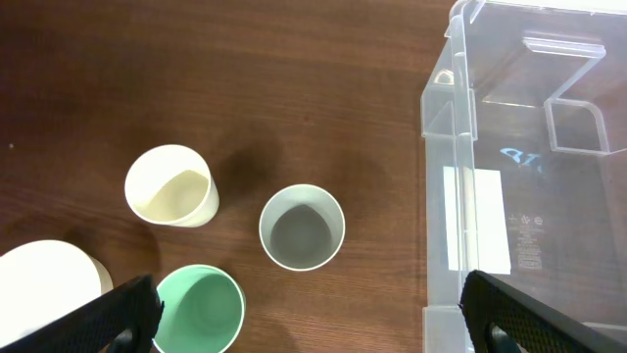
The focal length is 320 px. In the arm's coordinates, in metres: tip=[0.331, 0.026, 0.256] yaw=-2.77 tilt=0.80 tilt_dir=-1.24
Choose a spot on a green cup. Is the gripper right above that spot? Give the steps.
Green cup: at (199, 290)
Spot straight below the gripper: (305, 289)
Offset right in the picture ≈ -0.110 m
Offset up in the picture ≈ -0.002 m
Picture right, in the arm's axes = (cos(yaw), sin(yaw)) = (cos(-2.77), sin(-2.77)) = (-0.932, -0.363)
Picture up, in the arm's axes = (-sin(yaw), cos(yaw)) = (0.363, -0.932)
Move = offset right · picture right + offset up · picture up = -0.110 · (-0.932, -0.363) + (-0.002) · (0.363, -0.932) = (0.102, 0.042) m
New position = tip + move = (0.331, 0.026) + (0.102, 0.042) = (0.433, 0.068) m
Distance to move = √(0.102² + 0.042²) = 0.110 m
Lined up (within 0.02 m)? 0.110 ≥ 0.02, so no
